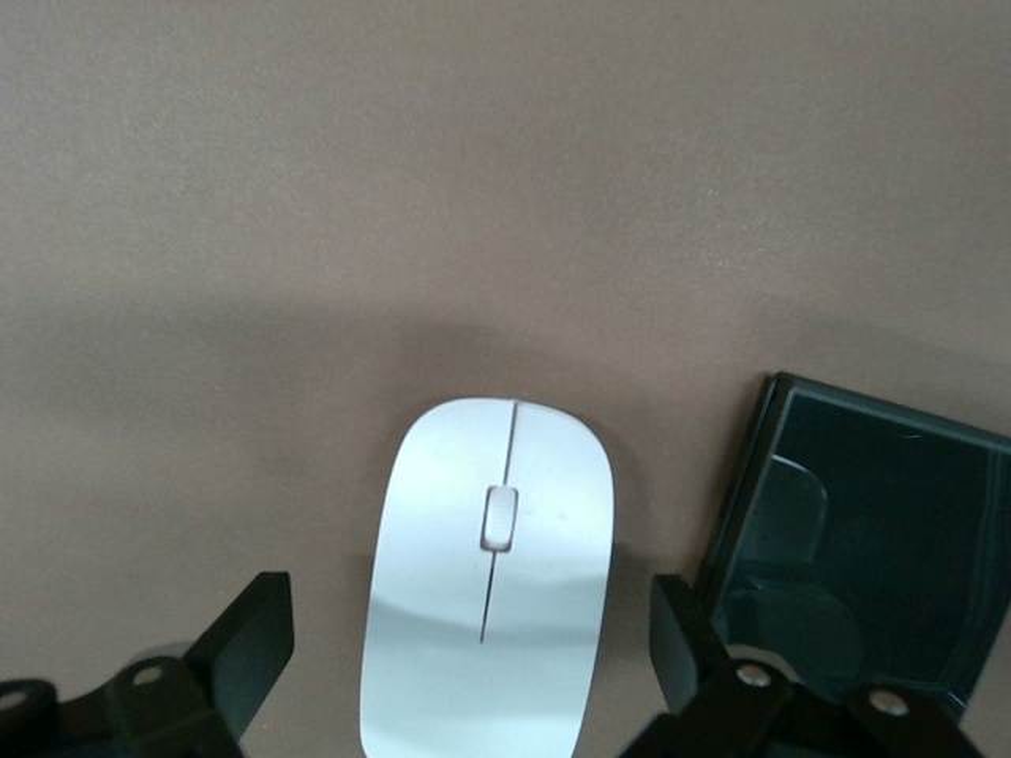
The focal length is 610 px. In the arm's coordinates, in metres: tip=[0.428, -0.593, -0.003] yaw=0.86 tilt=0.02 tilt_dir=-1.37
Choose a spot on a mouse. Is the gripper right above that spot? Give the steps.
Mouse: pixel (496, 525)
Going straight down, the gripper lands at: (472, 617)
Gap right in the image ≈ 0.007 m
Gap up in the image ≈ 0.033 m
Image right, in the arm's axes = (cos(yaw), sin(yaw)) = (cos(0.86), sin(0.86)) = (0.652, 0.758)
Image up, in the arm's axes = (-sin(yaw), cos(yaw)) = (-0.758, 0.652)
Move = gap right * image right + gap up * image up = 0.007 * (0.652, 0.758) + 0.033 * (-0.758, 0.652) = (-0.020, 0.027) m
Target = tip + move = (0.428, -0.593) + (-0.020, 0.027) = (0.408, -0.566) m
Distance to move = sqrt((-0.020)^2 + 0.027^2) = 0.034 m
Lined up (within 0.02 m)? 0.034 >= 0.02, so no
